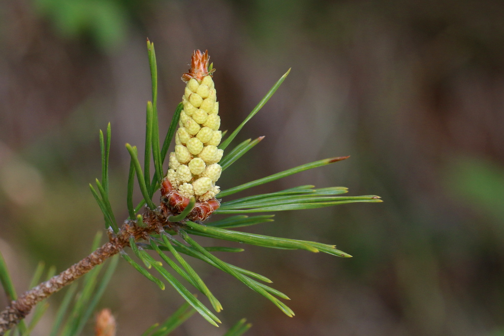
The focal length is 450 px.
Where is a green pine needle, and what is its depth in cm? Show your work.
Position in the image: (263, 240)
Edges: (186, 224), (349, 255)
Size in pixels = √((349 - 186)² + (255 - 224)²) = 166 px
Actual size ≈ 4.2 cm
Distance from the camera = focal length × actual size / size in pixels = 450 × 4.2 / 166 = 11.4 cm
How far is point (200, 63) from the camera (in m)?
0.119
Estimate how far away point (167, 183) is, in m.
0.127
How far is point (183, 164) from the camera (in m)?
0.127
